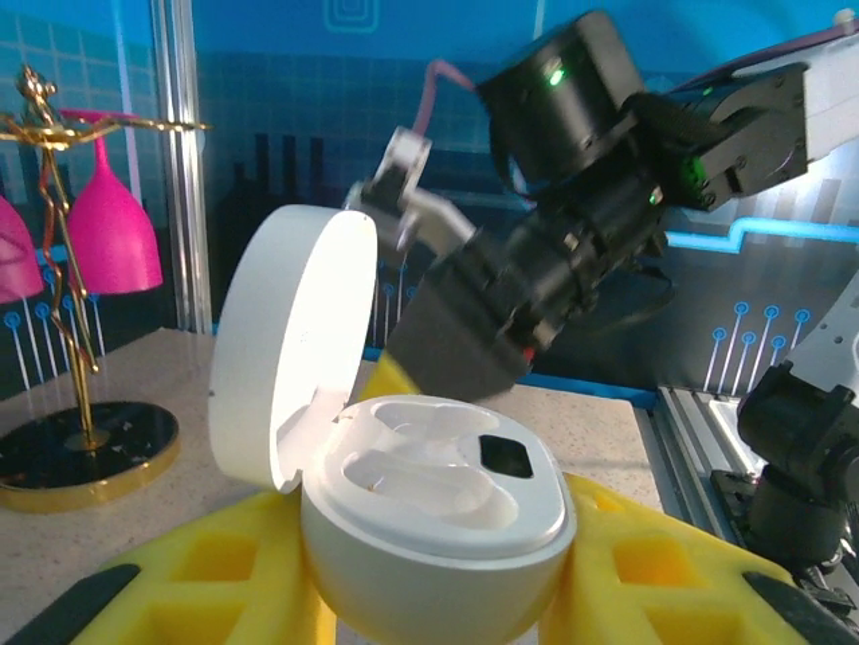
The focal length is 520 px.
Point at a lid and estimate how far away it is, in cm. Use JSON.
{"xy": [273, 350], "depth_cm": 6.2}
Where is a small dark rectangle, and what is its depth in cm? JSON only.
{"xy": [502, 456], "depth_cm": 8.3}
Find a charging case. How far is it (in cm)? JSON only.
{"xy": [439, 516], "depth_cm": 6.5}
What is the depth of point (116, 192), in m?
0.500
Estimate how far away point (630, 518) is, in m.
0.074
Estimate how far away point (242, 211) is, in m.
0.802
